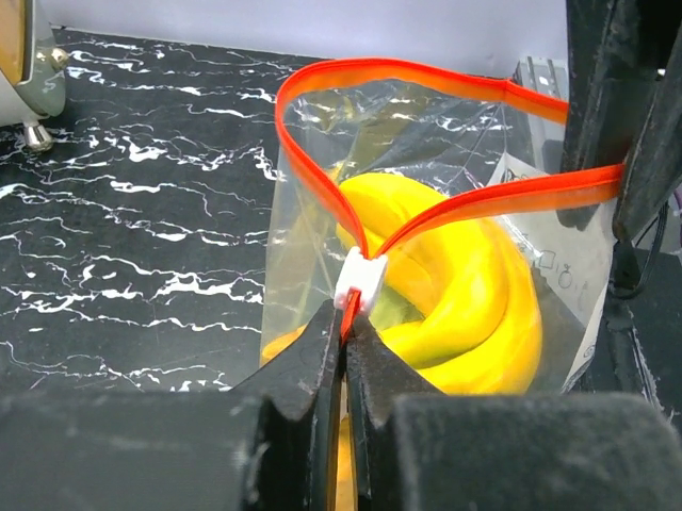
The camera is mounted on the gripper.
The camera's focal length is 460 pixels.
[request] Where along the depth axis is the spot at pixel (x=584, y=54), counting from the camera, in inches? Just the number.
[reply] 5.6
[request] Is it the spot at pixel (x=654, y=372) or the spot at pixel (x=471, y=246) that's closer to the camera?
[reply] spot at pixel (x=471, y=246)
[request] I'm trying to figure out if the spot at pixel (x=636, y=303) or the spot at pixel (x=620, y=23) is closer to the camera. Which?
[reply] spot at pixel (x=620, y=23)
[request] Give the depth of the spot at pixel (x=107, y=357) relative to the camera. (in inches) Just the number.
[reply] 14.1
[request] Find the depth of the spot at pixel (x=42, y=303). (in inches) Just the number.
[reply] 15.2
